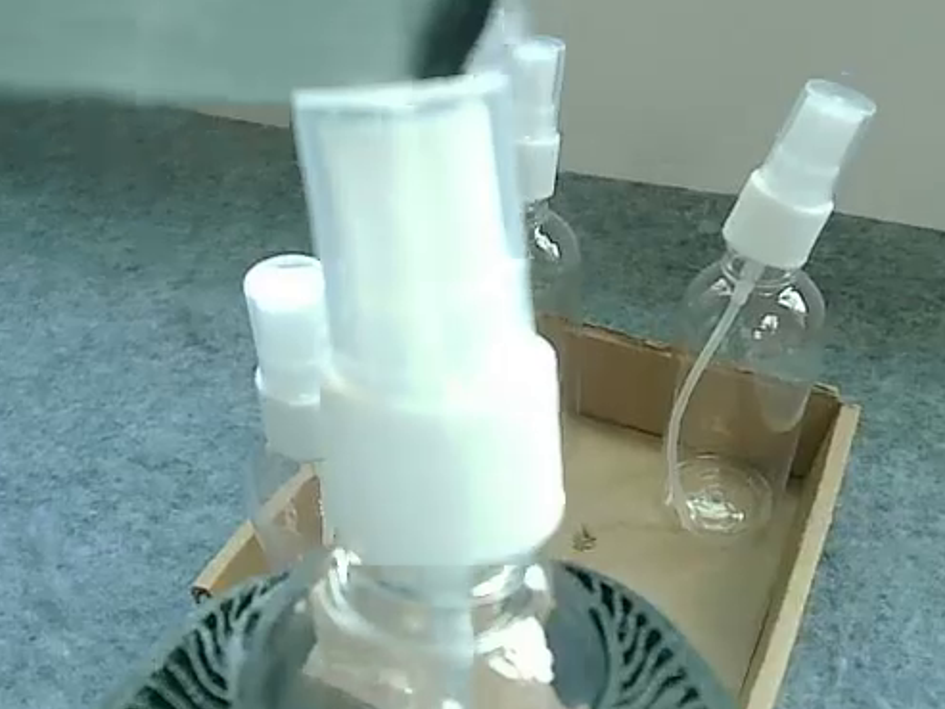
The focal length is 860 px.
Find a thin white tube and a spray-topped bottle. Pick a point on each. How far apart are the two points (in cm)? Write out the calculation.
Thin white tube: at (752, 273), depth: about 22.9 cm
Spray-topped bottle: at (752, 320), depth: about 23.8 cm
Offset across the image: about 1.2 cm
Depth offset = 23.8 - 22.9 = 0.9 cm
Straight-line distance = sqrt(offset across the image^2 + depth offset^2) = sqrt(1.2^2 + 0.9^2) = 1.5 cm
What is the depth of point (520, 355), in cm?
8.5
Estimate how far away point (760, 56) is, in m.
0.398
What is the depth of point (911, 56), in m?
0.373
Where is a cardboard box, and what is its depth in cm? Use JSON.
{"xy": [738, 594], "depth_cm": 27.4}
